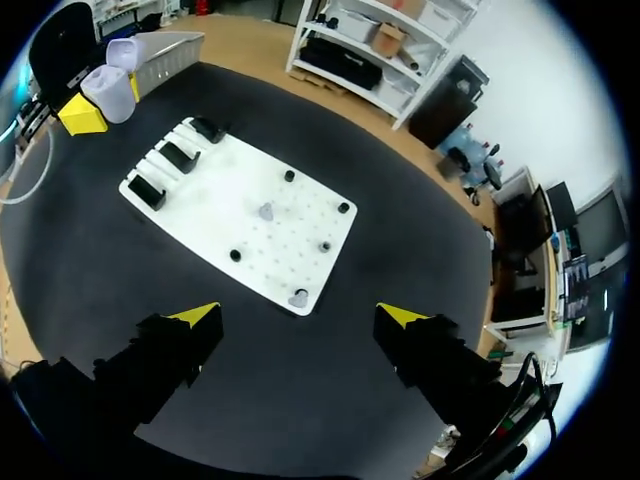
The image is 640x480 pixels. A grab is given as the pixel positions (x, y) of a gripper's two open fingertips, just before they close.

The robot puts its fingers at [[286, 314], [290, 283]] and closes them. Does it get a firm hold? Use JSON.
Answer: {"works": true}

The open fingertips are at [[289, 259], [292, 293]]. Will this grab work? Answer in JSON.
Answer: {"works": false, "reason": "finger_hits_object"}

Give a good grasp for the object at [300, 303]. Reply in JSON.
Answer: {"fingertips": [[291, 283], [295, 317]]}

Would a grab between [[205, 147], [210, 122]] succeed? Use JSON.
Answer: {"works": true}

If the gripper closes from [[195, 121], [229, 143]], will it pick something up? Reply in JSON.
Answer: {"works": true}

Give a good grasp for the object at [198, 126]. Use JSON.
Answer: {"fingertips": [[197, 142], [218, 124]]}

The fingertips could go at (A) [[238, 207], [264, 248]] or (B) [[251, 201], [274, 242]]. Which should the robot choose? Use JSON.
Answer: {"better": "B", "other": "slips"}

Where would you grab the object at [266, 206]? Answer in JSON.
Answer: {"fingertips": [[249, 222], [278, 217]]}

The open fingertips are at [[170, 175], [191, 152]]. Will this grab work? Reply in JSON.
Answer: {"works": true}

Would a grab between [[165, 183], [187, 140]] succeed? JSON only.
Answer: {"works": true}

